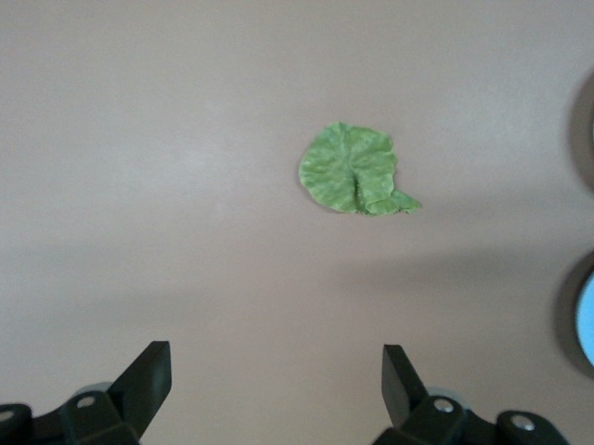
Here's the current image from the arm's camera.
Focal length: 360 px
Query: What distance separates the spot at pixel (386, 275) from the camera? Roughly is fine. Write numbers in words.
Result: Forty-five centimetres
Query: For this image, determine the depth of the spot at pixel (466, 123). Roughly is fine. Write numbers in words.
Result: Forty-two centimetres
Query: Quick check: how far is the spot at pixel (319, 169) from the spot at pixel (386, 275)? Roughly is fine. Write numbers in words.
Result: Sixteen centimetres
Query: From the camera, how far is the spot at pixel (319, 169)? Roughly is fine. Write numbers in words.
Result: Forty-three centimetres
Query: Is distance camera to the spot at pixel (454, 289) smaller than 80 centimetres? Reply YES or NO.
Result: YES
